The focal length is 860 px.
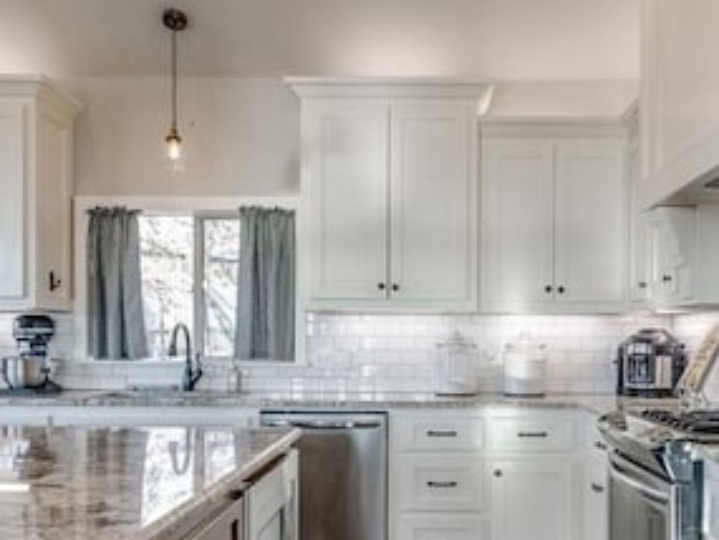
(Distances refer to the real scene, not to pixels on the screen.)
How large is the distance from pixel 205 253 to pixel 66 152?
915 millimetres

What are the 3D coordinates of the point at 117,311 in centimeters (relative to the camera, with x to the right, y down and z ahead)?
(-131, 24, 485)

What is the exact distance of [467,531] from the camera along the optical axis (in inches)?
157

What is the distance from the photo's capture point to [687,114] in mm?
2591

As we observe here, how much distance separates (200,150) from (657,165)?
2.84m

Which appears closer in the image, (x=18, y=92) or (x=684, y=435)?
(x=684, y=435)

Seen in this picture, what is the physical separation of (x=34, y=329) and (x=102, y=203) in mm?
784

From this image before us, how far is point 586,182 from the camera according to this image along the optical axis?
4460mm

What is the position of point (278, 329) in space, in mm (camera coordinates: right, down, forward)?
(-433, 337, 4776)

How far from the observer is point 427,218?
445 cm

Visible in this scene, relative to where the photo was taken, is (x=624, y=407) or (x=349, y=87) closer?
(x=624, y=407)

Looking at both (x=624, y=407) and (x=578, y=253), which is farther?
(x=578, y=253)

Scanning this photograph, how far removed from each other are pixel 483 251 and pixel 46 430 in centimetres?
260

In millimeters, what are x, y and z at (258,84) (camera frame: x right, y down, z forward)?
(-542, -1006, 5008)

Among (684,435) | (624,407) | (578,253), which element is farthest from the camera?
(578,253)

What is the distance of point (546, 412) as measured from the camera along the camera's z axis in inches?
157

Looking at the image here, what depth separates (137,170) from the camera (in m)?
5.03

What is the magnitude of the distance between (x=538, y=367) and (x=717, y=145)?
2.32m

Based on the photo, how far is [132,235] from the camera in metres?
4.92

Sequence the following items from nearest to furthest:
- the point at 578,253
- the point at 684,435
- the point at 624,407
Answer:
1. the point at 684,435
2. the point at 624,407
3. the point at 578,253

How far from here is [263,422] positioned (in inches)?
160

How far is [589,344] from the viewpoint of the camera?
4650 mm

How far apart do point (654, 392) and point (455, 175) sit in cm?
151
